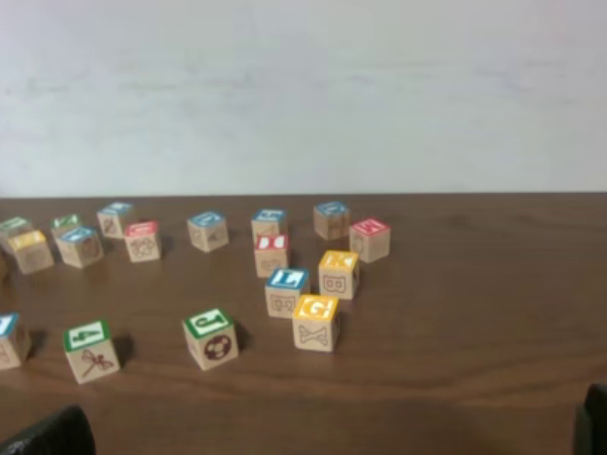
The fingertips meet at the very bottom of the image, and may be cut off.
> how far is the hand from the pale wooden cube at (316, 325) at the finger tips
Answer in millimeters. Say it as you would aloud.
Two hundred fifty-one millimetres.
> How much more forward travel do the fingers need to be level with the block at (207, 326)? Answer in millimeters. Say it as you would aloud.
Two hundred twenty-three millimetres.
> Sideways, where's the block at (207, 326) compared to the fingertips? Answer in millimeters. Say it as you would aloud.
Left: eighty-five millimetres.
